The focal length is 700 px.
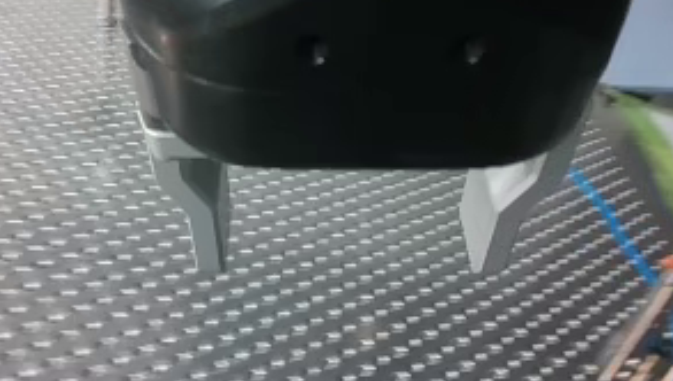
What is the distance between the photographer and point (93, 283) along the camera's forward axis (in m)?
0.390

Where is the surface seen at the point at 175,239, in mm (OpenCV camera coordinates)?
(-103, 32, 440)

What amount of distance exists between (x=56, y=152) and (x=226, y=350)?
21.4 centimetres

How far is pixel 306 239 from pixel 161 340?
0.449 feet

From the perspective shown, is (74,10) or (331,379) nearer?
(331,379)

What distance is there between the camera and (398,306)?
440 millimetres

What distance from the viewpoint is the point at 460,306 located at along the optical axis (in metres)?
0.452

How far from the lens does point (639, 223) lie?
1.986 ft

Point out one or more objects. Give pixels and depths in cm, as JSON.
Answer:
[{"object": "orange-tipped clip", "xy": [662, 294], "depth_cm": 24.1}]

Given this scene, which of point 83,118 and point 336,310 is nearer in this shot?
point 336,310

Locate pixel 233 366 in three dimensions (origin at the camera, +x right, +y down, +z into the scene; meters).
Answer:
(-0.055, 0.093, 0.364)

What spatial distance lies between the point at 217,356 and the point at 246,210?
0.142 metres

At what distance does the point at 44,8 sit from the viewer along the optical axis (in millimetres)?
689

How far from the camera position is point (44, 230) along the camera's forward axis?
41.6 centimetres

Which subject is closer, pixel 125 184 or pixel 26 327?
pixel 26 327

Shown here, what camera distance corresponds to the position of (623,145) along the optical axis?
0.741 meters

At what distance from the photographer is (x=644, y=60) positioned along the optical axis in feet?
2.980

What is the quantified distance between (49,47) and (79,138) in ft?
0.522
